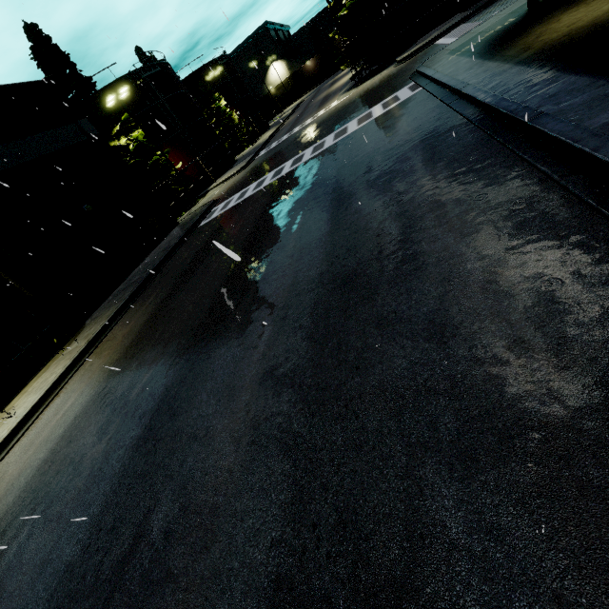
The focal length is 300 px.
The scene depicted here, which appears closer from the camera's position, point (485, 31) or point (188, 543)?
point (188, 543)

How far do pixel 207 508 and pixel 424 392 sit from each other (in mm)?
3043

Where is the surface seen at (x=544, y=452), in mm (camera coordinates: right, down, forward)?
(1948, 1200, 2469)

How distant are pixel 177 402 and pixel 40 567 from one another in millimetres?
2955

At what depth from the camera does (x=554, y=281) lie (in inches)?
138

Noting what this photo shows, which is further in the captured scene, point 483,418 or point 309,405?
point 309,405

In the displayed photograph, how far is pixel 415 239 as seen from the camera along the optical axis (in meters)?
5.60

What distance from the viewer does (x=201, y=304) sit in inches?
362

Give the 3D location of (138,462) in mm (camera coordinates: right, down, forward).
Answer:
(-2878, 2746, 5277)

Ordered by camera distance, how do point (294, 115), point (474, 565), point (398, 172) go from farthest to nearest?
point (294, 115)
point (398, 172)
point (474, 565)

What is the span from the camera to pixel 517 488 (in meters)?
2.40

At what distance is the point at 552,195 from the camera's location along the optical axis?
14.8ft

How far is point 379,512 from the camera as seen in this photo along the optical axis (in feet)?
9.17

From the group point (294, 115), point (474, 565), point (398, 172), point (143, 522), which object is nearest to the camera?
point (474, 565)

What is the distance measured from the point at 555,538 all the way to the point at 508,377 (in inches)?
51.7

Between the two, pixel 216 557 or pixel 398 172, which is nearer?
pixel 216 557

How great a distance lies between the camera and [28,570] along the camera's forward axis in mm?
4828

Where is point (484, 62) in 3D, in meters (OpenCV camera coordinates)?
(6.16, -8.27, 10.40)

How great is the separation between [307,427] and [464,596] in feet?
6.93

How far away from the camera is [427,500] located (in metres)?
2.66

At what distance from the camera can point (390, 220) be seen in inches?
260

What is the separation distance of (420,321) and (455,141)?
609cm

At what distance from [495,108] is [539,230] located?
4.92 m
